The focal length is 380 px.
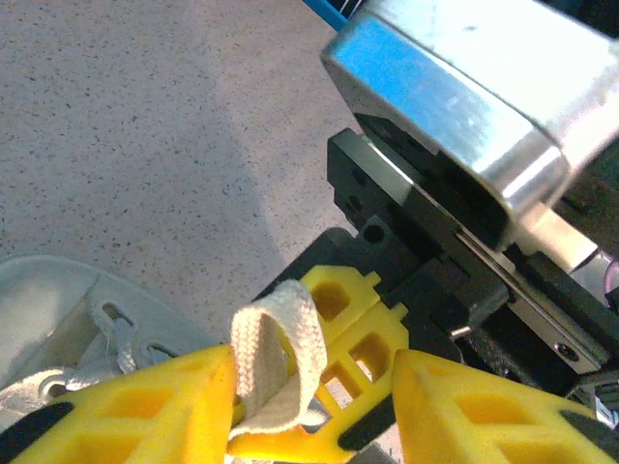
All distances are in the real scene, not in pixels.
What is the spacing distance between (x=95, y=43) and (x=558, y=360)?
15.88 inches

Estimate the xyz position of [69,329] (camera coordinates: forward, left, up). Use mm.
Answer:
(172, 111, -45)

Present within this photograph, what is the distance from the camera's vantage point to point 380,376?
3.98 inches

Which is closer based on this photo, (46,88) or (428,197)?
(428,197)

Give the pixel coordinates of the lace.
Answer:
(276, 358)

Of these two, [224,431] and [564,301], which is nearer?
[224,431]

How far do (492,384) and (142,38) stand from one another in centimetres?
41.7

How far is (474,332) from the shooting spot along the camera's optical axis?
12.3 cm

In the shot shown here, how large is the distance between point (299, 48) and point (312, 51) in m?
0.023

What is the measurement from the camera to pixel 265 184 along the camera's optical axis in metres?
0.348

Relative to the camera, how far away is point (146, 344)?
17.5 cm

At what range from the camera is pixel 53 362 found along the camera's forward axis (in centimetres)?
16.4

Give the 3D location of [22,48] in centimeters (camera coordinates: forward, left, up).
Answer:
(29.4, 22.5, 14.4)

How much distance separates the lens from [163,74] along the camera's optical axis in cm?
35.5

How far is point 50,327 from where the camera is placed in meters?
0.168

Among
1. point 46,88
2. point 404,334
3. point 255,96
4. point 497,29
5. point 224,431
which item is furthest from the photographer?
point 255,96

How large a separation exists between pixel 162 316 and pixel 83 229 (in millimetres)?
100

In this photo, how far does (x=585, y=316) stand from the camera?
0.096 metres
